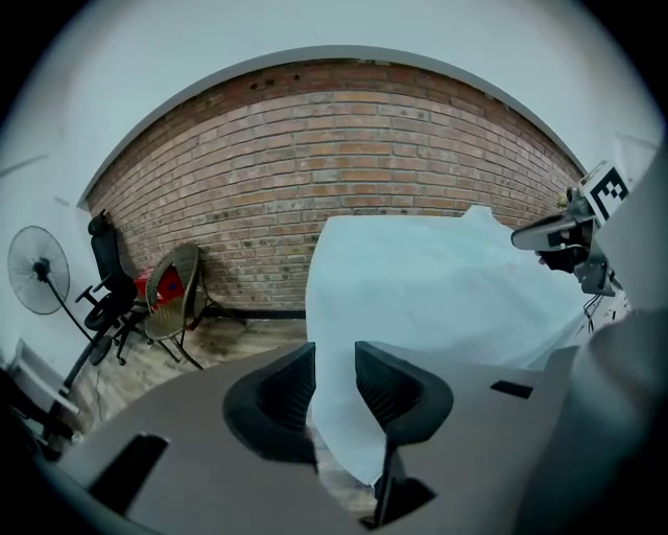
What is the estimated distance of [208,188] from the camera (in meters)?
0.622

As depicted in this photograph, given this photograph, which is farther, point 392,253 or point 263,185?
point 263,185

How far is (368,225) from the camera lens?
0.504 meters

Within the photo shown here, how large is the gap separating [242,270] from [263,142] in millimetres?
695

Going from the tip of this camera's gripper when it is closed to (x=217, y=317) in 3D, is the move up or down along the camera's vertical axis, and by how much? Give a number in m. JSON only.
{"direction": "down", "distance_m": 0.354}

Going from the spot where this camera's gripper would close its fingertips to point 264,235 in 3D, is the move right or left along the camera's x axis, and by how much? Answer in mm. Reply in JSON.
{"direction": "left", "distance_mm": 374}

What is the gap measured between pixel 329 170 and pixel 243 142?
0.411 meters

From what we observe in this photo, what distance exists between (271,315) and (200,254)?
621mm

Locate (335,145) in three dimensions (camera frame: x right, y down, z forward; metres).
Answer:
(0.002, -0.507, 0.567)

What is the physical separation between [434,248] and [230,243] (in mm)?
944

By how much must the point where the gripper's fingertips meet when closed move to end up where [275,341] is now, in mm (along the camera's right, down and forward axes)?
(-399, 432, 822)

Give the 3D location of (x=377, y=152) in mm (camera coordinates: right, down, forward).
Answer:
(181, -493, 580)

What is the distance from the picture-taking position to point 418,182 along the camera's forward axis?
64.2 centimetres

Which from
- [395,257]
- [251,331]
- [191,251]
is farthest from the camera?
[251,331]

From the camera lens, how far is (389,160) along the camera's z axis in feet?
1.959

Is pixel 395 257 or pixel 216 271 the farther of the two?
pixel 216 271

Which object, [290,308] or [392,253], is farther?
[290,308]

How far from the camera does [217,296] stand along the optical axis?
38.79 inches

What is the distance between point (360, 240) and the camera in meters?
0.397

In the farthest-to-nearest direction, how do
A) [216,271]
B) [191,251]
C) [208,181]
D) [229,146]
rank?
1. [216,271]
2. [191,251]
3. [208,181]
4. [229,146]

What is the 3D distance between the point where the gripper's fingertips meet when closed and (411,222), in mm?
542

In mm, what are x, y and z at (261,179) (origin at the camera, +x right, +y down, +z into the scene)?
(-335, -397, 626)

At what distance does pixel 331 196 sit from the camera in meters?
0.682

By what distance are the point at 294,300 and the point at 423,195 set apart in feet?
3.136

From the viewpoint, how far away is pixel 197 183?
1.966ft

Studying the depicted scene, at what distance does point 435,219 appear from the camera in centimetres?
55.4

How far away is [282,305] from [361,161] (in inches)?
37.93
